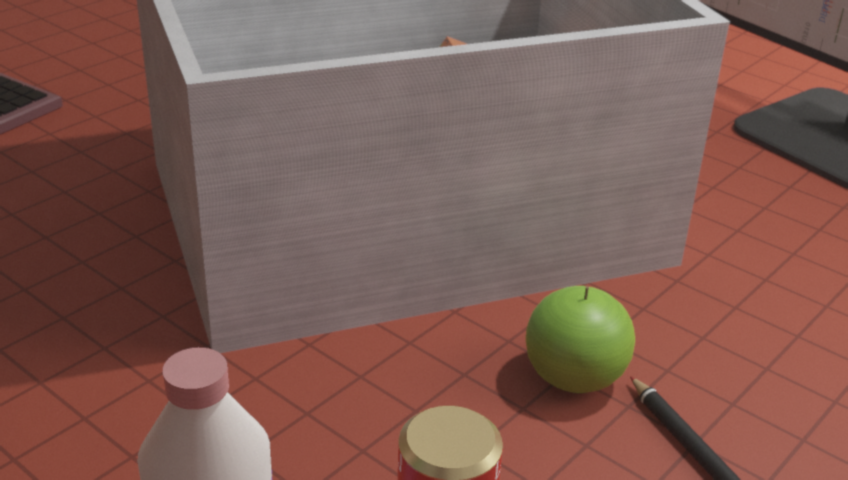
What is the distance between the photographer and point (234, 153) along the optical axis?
2.354 feet

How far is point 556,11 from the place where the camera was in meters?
1.040

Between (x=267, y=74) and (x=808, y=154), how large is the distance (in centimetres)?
61.5

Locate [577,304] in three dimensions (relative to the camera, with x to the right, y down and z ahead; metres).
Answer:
(0.107, 0.045, 0.749)

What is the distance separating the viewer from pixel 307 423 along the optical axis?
2.437 feet

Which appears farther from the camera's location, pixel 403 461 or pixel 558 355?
pixel 558 355

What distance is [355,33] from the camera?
1020 millimetres

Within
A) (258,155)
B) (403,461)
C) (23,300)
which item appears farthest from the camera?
(23,300)

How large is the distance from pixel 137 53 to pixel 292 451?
2.244 ft

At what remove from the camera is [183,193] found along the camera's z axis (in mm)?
818

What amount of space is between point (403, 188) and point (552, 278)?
0.169m

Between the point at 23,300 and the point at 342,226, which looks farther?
the point at 23,300

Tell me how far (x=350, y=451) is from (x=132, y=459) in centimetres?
14.3

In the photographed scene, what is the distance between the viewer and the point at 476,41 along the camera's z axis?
1069 millimetres

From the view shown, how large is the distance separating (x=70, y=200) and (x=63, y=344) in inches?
8.30

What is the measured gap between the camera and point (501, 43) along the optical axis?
2.464ft

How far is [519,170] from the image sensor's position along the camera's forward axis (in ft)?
2.645

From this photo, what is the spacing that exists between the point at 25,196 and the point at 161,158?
0.132 m

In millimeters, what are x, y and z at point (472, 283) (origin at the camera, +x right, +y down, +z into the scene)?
(38, 34, 850)

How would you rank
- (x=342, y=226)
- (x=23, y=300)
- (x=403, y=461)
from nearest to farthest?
(x=403, y=461), (x=342, y=226), (x=23, y=300)

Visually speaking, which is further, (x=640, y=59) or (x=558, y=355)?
(x=640, y=59)

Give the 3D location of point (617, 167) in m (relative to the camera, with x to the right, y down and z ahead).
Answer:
(0.150, -0.056, 0.837)

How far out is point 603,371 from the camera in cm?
74.2
